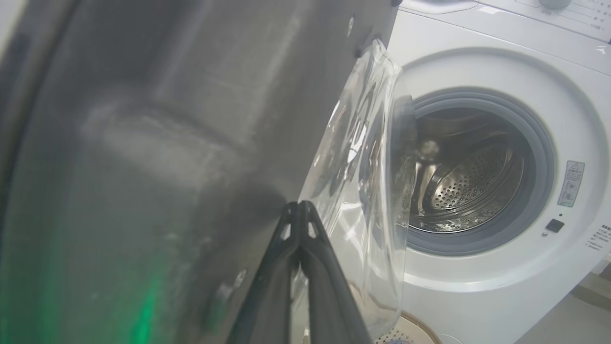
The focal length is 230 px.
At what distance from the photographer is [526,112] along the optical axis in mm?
354

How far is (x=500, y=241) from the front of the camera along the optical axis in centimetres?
42.7

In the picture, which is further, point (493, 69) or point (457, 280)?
point (457, 280)

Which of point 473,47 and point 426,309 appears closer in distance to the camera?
point 473,47

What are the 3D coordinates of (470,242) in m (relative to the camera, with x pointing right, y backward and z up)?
(0.322, -0.453, -0.150)

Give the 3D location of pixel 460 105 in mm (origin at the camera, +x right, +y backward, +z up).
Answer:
(257, -388, 99)

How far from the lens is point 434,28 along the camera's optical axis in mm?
379

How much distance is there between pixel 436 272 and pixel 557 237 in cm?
21.2

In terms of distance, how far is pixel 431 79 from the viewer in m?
0.398

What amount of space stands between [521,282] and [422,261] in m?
0.168

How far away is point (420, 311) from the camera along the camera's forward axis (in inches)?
20.31

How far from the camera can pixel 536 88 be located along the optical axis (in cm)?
33.4

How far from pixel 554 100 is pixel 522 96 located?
1.57 inches

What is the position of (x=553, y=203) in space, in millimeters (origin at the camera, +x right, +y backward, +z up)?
(414, -378, -63)

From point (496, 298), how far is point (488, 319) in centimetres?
5.2

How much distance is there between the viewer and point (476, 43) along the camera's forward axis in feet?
1.154

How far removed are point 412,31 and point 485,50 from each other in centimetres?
11.5

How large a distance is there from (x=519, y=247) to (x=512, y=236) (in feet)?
0.073

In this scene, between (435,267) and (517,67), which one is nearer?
(517,67)

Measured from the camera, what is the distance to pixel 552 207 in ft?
1.245

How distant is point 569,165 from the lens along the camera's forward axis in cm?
35.0
